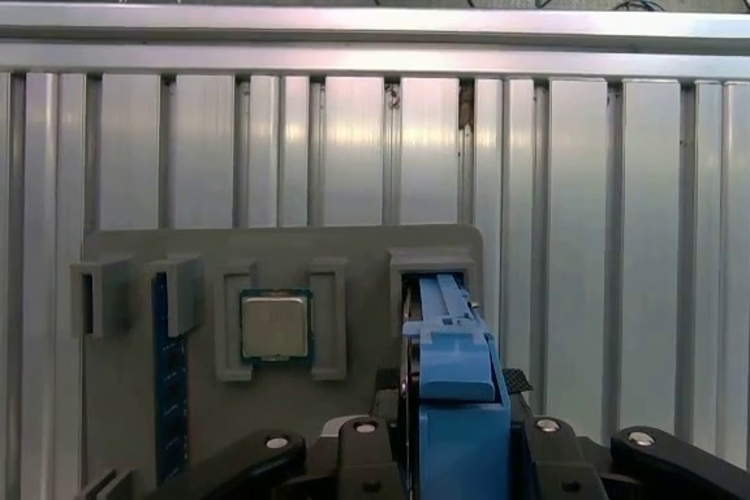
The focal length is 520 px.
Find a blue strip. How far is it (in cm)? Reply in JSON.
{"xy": [163, 384], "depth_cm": 24.5}
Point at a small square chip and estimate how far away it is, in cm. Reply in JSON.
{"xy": [275, 326], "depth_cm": 25.4}
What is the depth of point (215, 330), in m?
0.26
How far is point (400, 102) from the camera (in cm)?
27.8
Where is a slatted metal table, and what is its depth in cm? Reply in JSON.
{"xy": [651, 241], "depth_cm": 27.8}
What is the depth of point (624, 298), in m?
0.28
